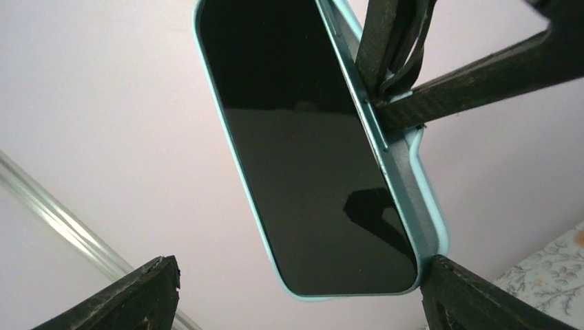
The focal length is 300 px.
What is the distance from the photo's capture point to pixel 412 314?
54.0 cm

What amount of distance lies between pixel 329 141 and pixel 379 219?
0.031 meters

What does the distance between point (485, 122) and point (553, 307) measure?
26.4 cm

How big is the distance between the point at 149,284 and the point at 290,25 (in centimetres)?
9.3

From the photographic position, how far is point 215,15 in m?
0.129

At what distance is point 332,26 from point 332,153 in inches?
1.67

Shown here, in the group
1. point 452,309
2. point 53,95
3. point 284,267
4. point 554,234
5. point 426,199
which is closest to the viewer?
point 452,309

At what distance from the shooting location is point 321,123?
0.106 meters

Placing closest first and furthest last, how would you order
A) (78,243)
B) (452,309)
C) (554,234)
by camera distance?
(452,309), (554,234), (78,243)

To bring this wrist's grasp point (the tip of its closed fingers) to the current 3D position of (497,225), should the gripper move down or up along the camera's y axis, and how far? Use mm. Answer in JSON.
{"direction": "down", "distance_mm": 64}

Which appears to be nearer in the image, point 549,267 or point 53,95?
point 549,267

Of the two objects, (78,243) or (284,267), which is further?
(78,243)

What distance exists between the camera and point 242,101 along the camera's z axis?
13.1 centimetres

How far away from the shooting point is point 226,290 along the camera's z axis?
22.84 inches

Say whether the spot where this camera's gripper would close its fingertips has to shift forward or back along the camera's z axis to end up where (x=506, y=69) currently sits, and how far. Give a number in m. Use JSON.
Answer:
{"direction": "back", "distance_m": 0.027}

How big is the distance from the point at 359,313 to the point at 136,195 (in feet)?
1.535

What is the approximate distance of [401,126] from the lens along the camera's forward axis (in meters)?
0.096

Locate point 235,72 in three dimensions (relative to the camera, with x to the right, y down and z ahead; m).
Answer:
(-0.025, -0.040, 0.130)

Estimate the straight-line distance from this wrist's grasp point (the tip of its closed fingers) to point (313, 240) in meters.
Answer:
0.027

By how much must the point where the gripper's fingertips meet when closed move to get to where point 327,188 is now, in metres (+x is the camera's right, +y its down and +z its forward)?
(0.011, -0.026, 0.016)

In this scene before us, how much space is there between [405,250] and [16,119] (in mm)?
703

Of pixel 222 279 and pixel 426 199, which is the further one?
pixel 222 279

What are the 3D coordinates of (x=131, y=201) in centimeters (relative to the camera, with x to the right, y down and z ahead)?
(-30.1, 6.9, 55.1)

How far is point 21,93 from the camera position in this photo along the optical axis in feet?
1.705

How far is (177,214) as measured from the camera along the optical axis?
0.547 meters

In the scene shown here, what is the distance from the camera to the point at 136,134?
51.4cm

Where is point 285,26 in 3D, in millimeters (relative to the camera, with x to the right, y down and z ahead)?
(-3, -50, 107)
